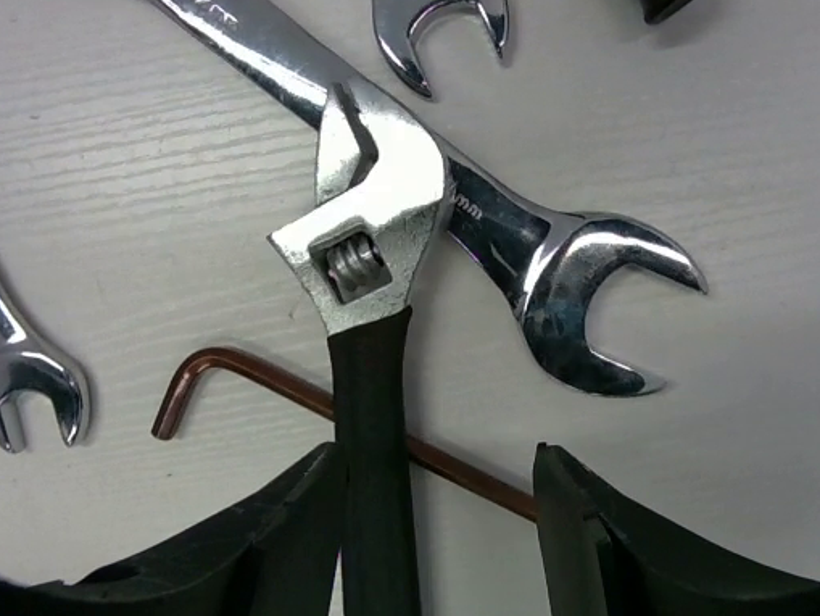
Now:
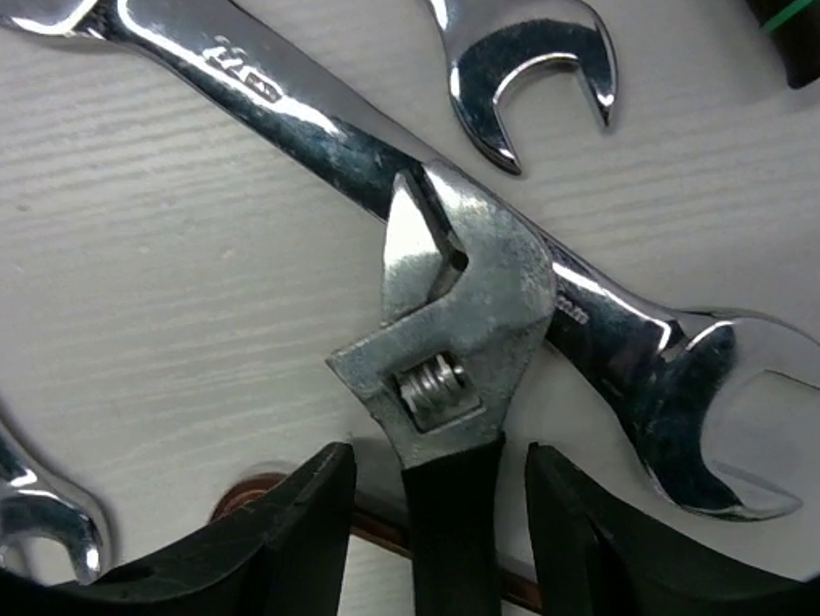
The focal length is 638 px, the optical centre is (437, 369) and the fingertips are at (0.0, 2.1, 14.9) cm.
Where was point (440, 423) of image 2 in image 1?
[359, 296]
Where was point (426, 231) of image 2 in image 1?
[348, 130]
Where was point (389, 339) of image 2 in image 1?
[317, 218]
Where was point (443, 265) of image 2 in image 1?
[361, 158]
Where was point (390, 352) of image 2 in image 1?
[318, 229]
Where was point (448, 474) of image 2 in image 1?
[365, 340]
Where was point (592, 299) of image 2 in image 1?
[485, 198]
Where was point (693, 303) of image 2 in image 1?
[572, 208]
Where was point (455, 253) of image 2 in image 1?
[369, 147]
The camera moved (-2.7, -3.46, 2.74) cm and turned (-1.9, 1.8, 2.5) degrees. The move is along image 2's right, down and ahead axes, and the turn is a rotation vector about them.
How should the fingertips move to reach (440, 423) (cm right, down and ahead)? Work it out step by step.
Same point in image 1: (359, 296)
Lens distortion: small
Without the rotation = (359, 296) rotated by (1.9, -1.8, -2.5) degrees = (335, 278)
Parallax in y = 278 − 423 = -145 px
Pixels from centre = 278 − 369 = -91 px
Depth = (focal length × move down − pixels from centre × move ahead) / parallax = (638 × (-3.46) − (-91) × 2.74) / (-145) = (-2207.48 − (-249.34)) / (-145) = -1958.14 / (-145) = 13.5 cm
Right of the camera = (x − centre x) × depth / focal length = (440 − 437) × 13.5 / 638 = 0.1 cm
Down from the camera = (y − centre y) × depth / focal length = (423 − 369) × 13.5 / 638 = 1.1 cm
Offset = (right, down, depth) − fingertips = (0.1, 1.1, 13.5) − (0.0, 2.1, 14.9) = (0.1, -1.0, -1.4) cm
If I closed now, would that point be between the fingertips? maybe
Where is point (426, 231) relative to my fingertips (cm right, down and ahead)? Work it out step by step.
Same point in image 1: (348, 130)
Lens distortion: small
Without the rotation = (348, 130) rotated by (1.9, -1.8, -2.5) degrees = (315, 109)
Parallax in y = 109 − 231 = -122 px
Pixels from centre = 109 − 369 = -260 px
Depth = (focal length × move down − pixels from centre × move ahead) / parallax = (638 × (-3.46) − (-260) × 2.74) / (-122) = (-2207.48 − (-712.4)) / (-122) = -1495.08 / (-122) = 12.3 cm
Right of the camera = (x − centre x) × depth / focal length = (426 − 437) × 12.3 / 638 = -0.2 cm
Down from the camera = (y − centre y) × depth / focal length = (231 − 369) × 12.3 / 638 = -2.7 cm
Offset = (right, down, depth) − fingertips = (-0.2, -2.7, 12.3) − (0.0, 2.1, 14.9) = (-0.2, -4.8, -2.6) cm
If I closed now, would that point be between the fingertips? no
